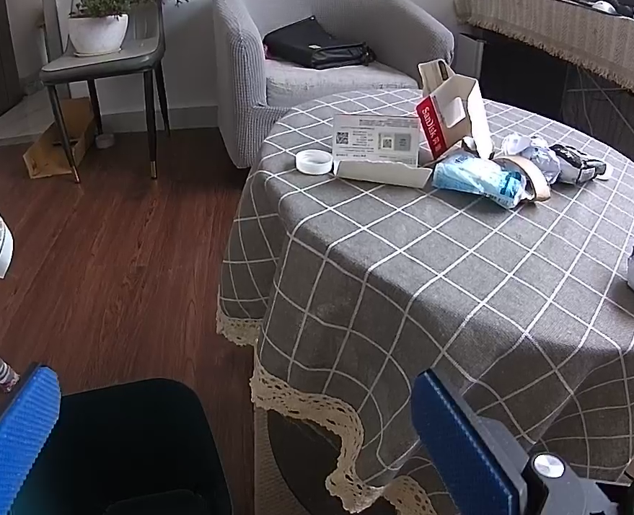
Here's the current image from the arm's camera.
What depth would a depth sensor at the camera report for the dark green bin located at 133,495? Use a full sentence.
The distance between the lens and the dark green bin located at 133,495 is 57.8cm.
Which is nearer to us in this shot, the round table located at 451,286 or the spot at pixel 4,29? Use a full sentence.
Of the round table located at 451,286 and the spot at pixel 4,29, nearest the camera position is the round table located at 451,286.
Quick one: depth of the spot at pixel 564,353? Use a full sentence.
The camera depth at the spot at pixel 564,353 is 22.3cm.
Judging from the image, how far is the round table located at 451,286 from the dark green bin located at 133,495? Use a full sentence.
The 3D distance between the round table located at 451,286 and the dark green bin located at 133,495 comes to 59.6cm.
